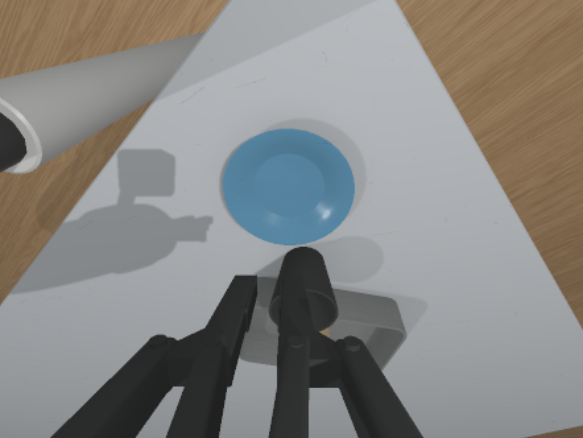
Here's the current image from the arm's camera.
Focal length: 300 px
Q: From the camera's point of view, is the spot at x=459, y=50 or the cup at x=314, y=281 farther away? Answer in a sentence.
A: The farther one is the spot at x=459, y=50.
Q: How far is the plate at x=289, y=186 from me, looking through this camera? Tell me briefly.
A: 351 mm.
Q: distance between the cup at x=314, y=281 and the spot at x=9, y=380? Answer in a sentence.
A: It's about 802 mm.
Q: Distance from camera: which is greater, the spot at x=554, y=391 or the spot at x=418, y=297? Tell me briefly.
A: Farther: the spot at x=554, y=391
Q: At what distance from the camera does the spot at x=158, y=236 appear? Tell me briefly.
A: Approximately 405 mm.
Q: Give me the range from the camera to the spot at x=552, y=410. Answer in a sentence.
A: It's roughly 650 mm from the lens.
